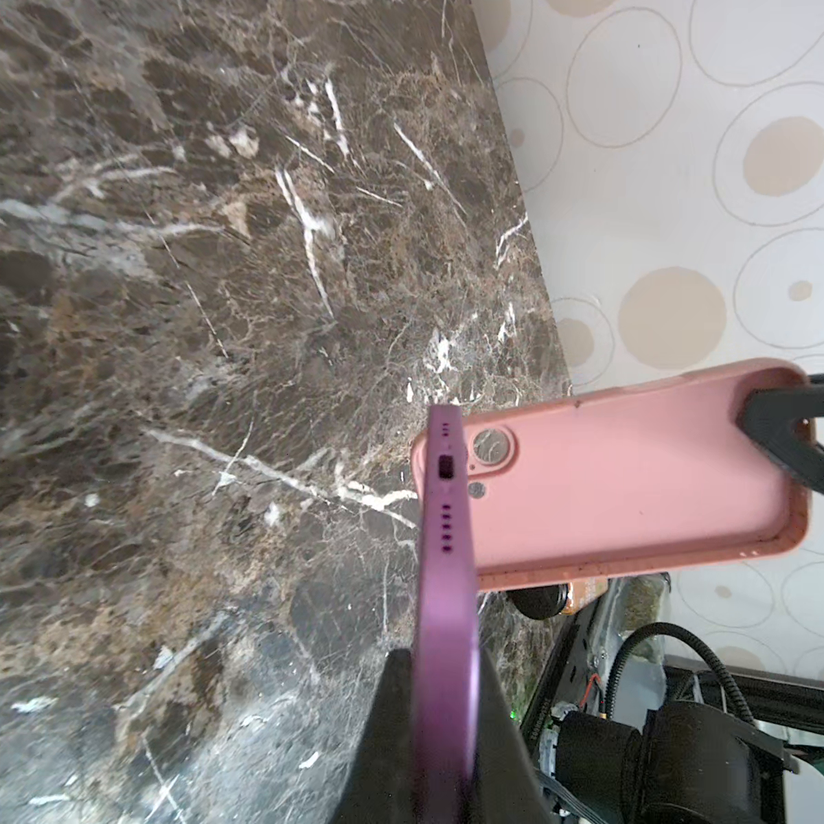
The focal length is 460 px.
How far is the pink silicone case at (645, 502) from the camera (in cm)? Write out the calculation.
Real size: about 7.7 cm
Edges: (628, 387), (656, 571)
Size in the image = sqrt((656 - 628)^2 + (571 - 387)^2) = 186 px
Distance from the camera = focal length * real size / size in the image = 460 * 7.7 / 186 = 19.0 cm
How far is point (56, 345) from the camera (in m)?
0.15
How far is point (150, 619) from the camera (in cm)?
16.2
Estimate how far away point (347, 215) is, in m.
0.26
